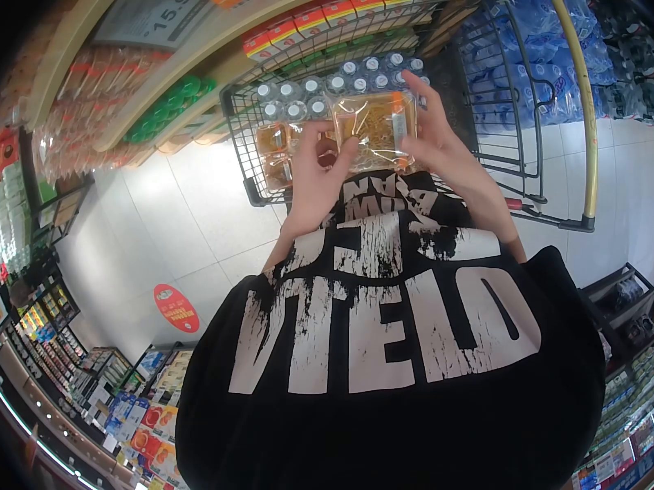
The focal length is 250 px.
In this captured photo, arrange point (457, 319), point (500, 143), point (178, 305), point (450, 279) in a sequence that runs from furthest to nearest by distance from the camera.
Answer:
point (178, 305) > point (500, 143) > point (450, 279) > point (457, 319)

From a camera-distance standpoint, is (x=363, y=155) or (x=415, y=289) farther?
(x=363, y=155)

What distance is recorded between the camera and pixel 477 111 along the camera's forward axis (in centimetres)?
70.3

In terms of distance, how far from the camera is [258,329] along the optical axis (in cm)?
23.5

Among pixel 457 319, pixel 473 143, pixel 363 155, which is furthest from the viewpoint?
pixel 473 143

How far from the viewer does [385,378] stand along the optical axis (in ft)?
0.539

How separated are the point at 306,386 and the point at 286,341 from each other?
4.1 centimetres

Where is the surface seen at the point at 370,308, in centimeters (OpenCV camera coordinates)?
(4.1, 6.0, 22.9)

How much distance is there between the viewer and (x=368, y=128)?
0.880ft

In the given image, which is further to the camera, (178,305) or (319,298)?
(178,305)

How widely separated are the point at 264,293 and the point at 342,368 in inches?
4.88

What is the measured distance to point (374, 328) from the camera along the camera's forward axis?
0.210 meters

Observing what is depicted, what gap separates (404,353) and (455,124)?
59.0 centimetres

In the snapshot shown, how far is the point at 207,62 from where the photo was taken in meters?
0.600

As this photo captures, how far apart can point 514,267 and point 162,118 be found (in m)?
0.885

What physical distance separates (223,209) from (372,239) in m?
1.406

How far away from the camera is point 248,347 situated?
21.9cm

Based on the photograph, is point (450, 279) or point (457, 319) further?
point (450, 279)

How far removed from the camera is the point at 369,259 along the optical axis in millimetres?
272

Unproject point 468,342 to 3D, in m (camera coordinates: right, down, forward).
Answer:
(0.112, 0.078, 0.167)

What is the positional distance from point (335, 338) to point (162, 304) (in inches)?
100.59

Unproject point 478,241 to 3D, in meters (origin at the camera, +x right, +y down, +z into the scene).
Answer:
(0.161, -0.005, 0.236)

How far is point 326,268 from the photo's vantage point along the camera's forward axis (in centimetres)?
25.0
